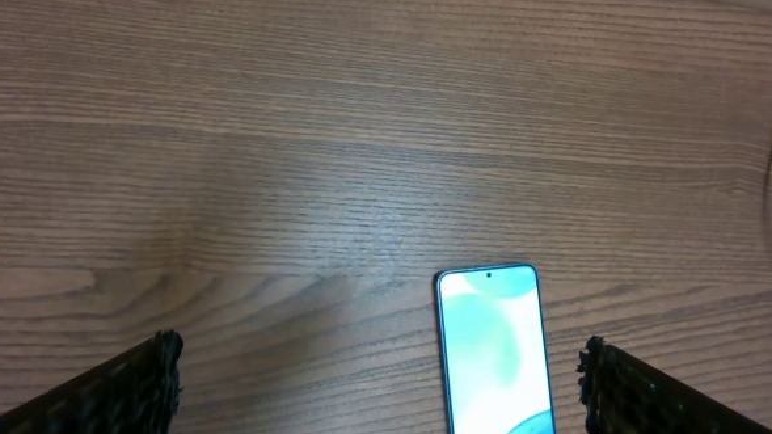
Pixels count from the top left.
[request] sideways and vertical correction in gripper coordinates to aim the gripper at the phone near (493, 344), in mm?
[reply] 73mm right, then 134mm down
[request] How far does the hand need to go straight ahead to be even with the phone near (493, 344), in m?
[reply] about 0.147m
